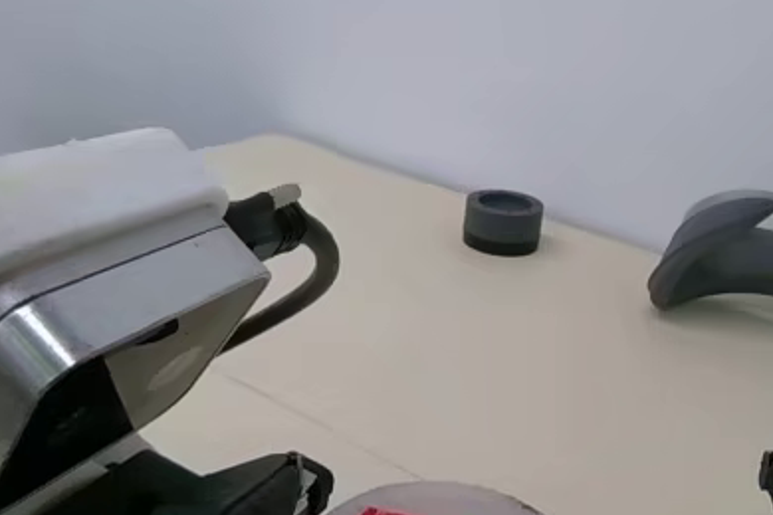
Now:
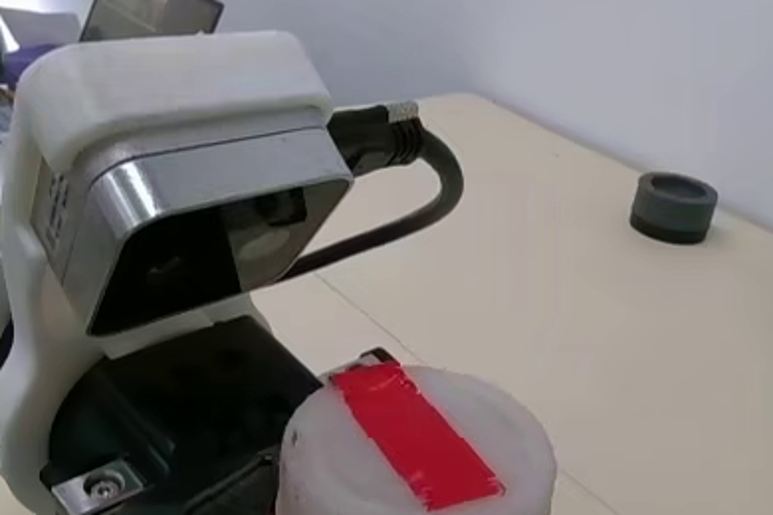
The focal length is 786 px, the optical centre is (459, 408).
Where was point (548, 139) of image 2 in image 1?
[363, 171]
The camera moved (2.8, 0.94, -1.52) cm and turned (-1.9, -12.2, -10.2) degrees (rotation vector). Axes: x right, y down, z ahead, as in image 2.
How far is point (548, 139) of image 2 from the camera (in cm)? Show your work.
Same point in image 1: (363, 171)
Lens distortion: small
With the camera's turn undone = (363, 171) rotated by (1.9, 12.2, 10.2) degrees = (577, 143)
Parallax in x = 577 − 548 = 29 px
Pixels from centre = 577 − 459 = 118 px
Depth = (focal length × move right − pixels from centre × move ahead) / parallax = (786 × 2.8 − 118 × (-1.52)) / 29 = (2200.8 − (-179.36)) / 29 = 2380.16 / 29 = 82.1 cm
